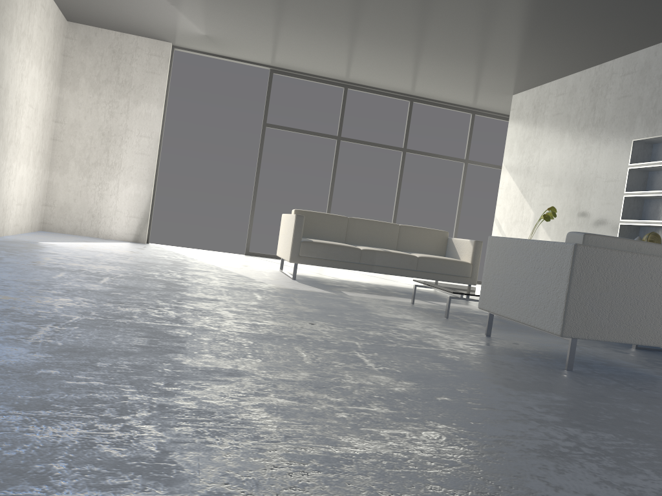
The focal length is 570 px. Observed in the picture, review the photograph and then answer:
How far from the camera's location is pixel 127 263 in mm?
4588

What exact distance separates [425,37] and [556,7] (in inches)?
54.7

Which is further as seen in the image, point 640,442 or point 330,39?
point 330,39

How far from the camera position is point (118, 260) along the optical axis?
474 cm

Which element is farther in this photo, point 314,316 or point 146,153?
point 146,153

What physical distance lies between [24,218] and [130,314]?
4.30 meters

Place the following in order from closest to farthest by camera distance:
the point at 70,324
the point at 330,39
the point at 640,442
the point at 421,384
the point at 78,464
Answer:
the point at 78,464, the point at 640,442, the point at 421,384, the point at 70,324, the point at 330,39

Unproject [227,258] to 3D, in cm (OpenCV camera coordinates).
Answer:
(-119, 12, 661)

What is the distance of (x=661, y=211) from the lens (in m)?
5.00

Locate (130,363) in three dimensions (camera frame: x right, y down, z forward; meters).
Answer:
(-0.62, 0.36, 1.79)

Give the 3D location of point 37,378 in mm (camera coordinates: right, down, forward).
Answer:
(-778, 347, 1521)

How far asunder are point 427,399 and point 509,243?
1.57 metres

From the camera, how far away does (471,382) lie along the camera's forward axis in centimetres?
217

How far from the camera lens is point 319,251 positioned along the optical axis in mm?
5206

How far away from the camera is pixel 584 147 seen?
5770 mm

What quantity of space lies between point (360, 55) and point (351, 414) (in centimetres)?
557

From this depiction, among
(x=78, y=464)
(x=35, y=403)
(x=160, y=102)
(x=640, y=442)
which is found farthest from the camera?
(x=160, y=102)

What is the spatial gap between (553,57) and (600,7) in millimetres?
1242

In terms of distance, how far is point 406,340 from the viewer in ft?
9.50

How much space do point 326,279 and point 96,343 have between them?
3816 mm

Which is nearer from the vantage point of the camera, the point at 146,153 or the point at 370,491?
the point at 370,491

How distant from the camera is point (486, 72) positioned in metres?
6.48

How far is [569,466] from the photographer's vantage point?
142cm
